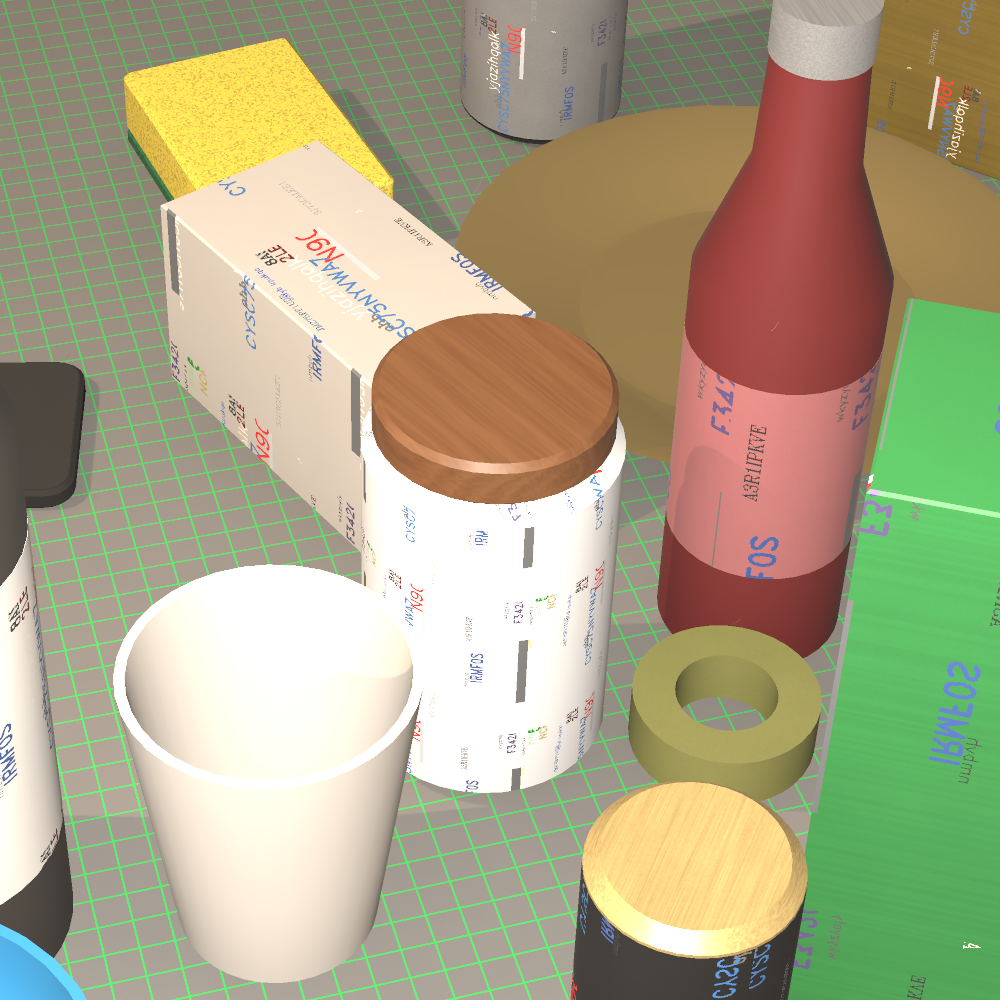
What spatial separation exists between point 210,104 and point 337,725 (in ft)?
1.13

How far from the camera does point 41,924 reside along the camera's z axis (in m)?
0.73

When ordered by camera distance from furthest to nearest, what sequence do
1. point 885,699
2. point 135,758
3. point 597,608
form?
point 597,608
point 135,758
point 885,699

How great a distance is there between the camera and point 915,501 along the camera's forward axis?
586 millimetres

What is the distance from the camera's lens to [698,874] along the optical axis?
1.996 feet

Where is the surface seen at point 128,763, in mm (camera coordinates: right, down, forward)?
(-114, 81, 806)

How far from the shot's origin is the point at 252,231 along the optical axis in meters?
0.88

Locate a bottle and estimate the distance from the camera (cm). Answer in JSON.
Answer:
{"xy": [782, 349], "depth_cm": 75.6}

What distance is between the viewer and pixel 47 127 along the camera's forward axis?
1.06 m

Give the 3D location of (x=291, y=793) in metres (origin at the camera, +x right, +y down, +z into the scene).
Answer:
(-0.054, 0.076, 0.675)

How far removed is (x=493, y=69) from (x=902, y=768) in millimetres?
472

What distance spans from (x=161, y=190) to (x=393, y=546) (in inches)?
12.95

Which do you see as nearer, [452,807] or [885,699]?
[885,699]

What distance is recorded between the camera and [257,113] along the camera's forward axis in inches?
39.87

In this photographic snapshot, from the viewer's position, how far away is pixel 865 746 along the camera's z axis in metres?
0.64

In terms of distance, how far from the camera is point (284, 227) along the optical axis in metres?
0.88

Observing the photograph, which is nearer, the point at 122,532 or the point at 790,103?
the point at 790,103

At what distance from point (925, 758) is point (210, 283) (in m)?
0.35
